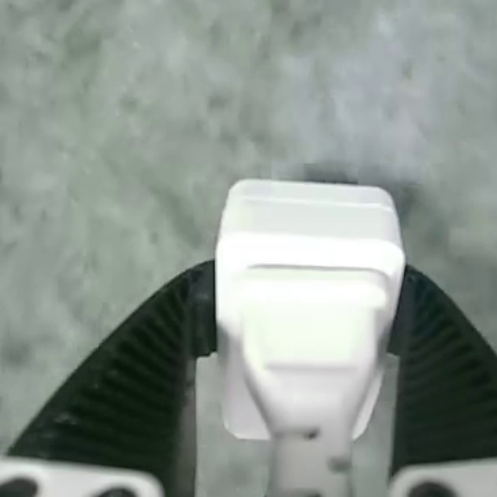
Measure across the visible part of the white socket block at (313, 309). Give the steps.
Actual span ≈ 3.3 cm
Edges: (216, 309), (395, 309)
Span in the image = 395 - 216 = 179 px
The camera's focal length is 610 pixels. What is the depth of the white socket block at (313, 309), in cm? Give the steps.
Distance from the camera = focal length · actual span / span in the image = 610 · 3.3 / 179 = 11.2 cm
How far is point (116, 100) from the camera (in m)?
0.125
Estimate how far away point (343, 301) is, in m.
0.109
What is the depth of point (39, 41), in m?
0.119
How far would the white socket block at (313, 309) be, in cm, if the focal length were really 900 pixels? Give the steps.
Distance from the camera = focal length · actual span / span in the image = 900 · 3.3 / 179 = 16.6 cm
